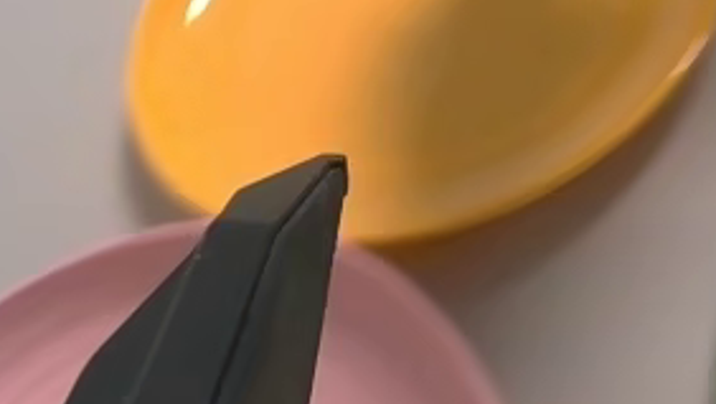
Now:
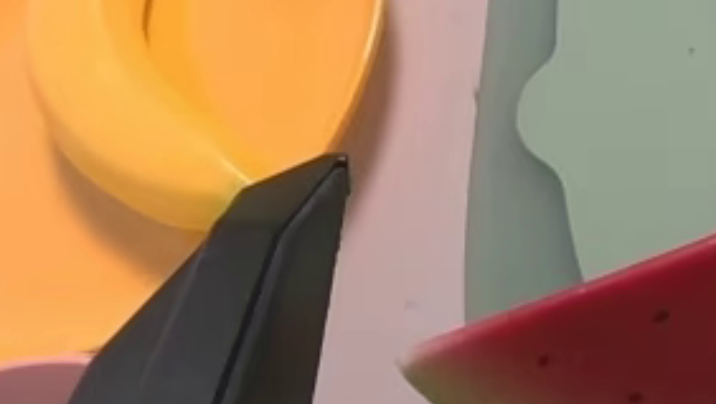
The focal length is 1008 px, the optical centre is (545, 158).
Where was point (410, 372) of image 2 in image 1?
out of view
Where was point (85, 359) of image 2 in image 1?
[346, 246]
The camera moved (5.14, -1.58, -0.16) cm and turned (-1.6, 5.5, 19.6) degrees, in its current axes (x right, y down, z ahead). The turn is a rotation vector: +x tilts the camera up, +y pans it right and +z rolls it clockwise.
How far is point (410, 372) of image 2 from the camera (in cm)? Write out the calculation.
In image 1: out of view, so can't triangulate
Depth by eye ≈ 17.2 cm
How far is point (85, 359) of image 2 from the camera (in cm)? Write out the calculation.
In image 1: (346, 246)
Lens distortion: small
Without the rotation = (346, 246) rotated by (1.6, -5.5, -19.6) degrees = (283, 299)
Shift in x = 283 - 85 = 198 px
Pixels from centre = 283 - 545 = -262 px
Depth = (focal length × move right - pixels from centre × move ahead) / shift = (1008 × 5.14 - (-262) × (-0.16)) / 198 = (5181.12 - 41.92) / 198 = 5139.2 / 198 = 26.0 cm
